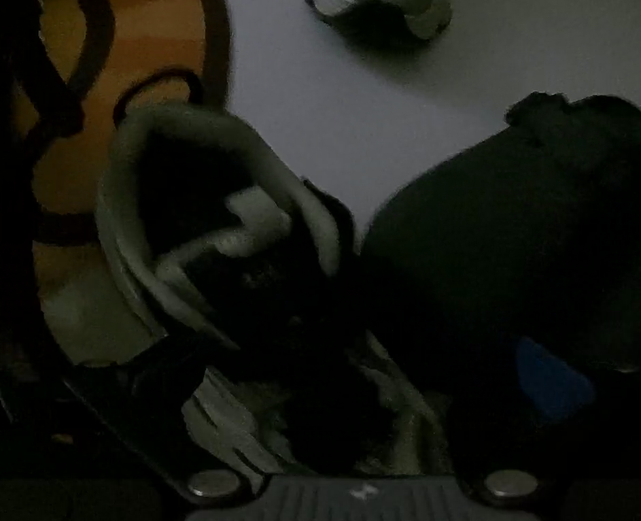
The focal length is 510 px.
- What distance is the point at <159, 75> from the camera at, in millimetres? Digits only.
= 345
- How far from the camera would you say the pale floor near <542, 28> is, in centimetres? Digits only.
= 41.7
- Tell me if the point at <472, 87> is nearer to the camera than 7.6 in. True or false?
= false
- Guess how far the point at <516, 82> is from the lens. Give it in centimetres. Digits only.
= 39.0
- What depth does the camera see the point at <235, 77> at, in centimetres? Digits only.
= 35.3
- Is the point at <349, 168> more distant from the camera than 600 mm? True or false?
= false
